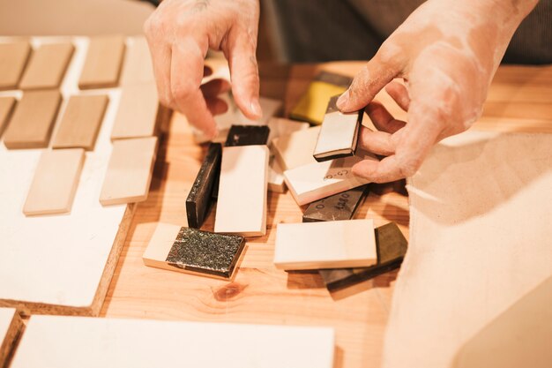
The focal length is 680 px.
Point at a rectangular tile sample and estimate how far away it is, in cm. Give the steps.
Pixel: (325, 244)
Endpoints: (274, 248), (375, 242)
Span in the image = √((375 − 274)² + (248 − 242)²) = 101 px
Actual span ≈ 7.2 cm
Depth = focal length × actual span / span in the image = 680 × 7.2 / 101 = 48.5 cm
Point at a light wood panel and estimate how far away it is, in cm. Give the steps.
Pixel: (47, 66)
Endpoints: (20, 88), (70, 43)
Span in the image = √((70 − 20)² + (88 − 43)²) = 67 px
Actual span ≈ 6.8 cm
Depth = focal length × actual span / span in the image = 680 × 6.8 / 67 = 69.0 cm
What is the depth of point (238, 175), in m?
0.54
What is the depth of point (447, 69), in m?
0.48
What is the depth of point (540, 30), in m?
0.62
